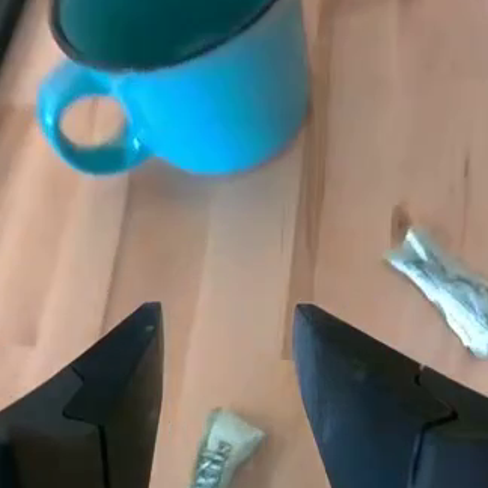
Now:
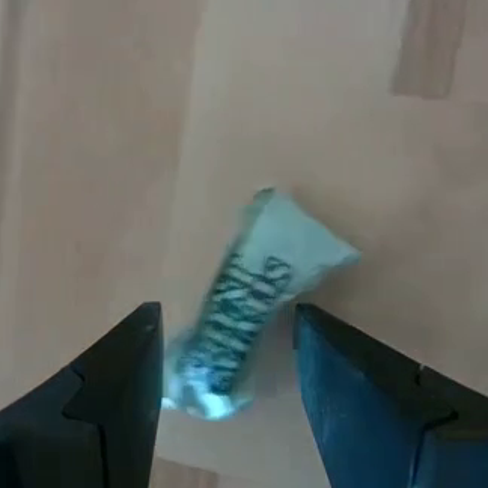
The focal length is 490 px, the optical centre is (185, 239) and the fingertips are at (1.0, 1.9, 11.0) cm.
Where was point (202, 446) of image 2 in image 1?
out of view
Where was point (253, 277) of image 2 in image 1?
[213, 453]
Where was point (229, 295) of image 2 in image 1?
[203, 466]
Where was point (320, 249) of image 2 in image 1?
[243, 433]
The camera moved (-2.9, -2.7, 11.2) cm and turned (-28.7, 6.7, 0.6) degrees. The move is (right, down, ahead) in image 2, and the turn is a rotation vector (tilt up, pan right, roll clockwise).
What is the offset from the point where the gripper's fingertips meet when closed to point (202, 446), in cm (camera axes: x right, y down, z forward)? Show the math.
Same point in image 1: out of view, so can't triangulate
Depth by eye ≈ 12.0 cm
Right of the camera = (x - centre x) × depth / focal length = (202 - 185) × 12.0 / 490 = 0.4 cm
Down from the camera = (y - centre y) × depth / focal length = (446 - 239) × 12.0 / 490 = 5.1 cm
From the fingertips = (right, down, depth) - fingertips = (0.4, 5.1, 12.0) - (1.0, 1.9, 11.0) = (-0.6, 3.2, 1.0) cm
Is that point where the fingertips would close? no
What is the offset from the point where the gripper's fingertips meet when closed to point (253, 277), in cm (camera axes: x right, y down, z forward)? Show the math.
Same point in image 1: (213, 453)
Lens distortion: small
With the camera's turn undone = (213, 453) rotated by (28.7, -6.7, -0.6) degrees = (155, 195)
Parallax in x = 155 - 253 = -98 px
Pixels from centre = 155 - 185 = -30 px
Depth = (focal length × move right - pixels from centre × move ahead) / parallax = (490 × (-2.9) - (-30) × 11.2) / (-98) = (-1421 - (-336)) / (-98) = -1085 / (-98) = 11.1 cm
Right of the camera = (x - centre x) × depth / focal length = (253 - 185) × 11.1 / 490 = 1.5 cm
Down from the camera = (y - centre y) × depth / focal length = (277 - 239) × 11.1 / 490 = 0.9 cm
From the fingertips = (right, down, depth) - fingertips = (1.5, 0.9, 11.1) - (1.0, 1.9, 11.0) = (0.5, -1.0, 0.1) cm
Is that point where the fingertips would close? yes
